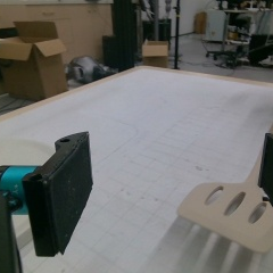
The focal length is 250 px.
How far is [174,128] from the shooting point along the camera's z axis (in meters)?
0.387

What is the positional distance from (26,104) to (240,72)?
2441 millimetres

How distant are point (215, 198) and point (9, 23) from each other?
277.7 centimetres

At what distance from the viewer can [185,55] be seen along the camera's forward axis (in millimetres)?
3884

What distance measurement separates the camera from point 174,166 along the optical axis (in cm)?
29.9

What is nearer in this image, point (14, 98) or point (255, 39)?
point (14, 98)

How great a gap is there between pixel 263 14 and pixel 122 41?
276.1 cm

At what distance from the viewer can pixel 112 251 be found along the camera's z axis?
7.92 inches

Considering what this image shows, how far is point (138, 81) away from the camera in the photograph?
0.614 meters

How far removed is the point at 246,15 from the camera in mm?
3818

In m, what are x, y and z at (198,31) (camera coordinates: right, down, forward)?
(1.286, -2.175, 5.017)

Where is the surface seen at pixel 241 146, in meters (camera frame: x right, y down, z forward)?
(0.146, 0.013, 0.332)

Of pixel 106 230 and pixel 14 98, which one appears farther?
pixel 14 98

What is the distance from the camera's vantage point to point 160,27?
3.683m

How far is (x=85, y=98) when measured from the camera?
52.0cm

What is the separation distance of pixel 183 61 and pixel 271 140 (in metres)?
3.609

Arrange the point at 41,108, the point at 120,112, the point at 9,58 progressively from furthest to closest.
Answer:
the point at 9,58
the point at 41,108
the point at 120,112
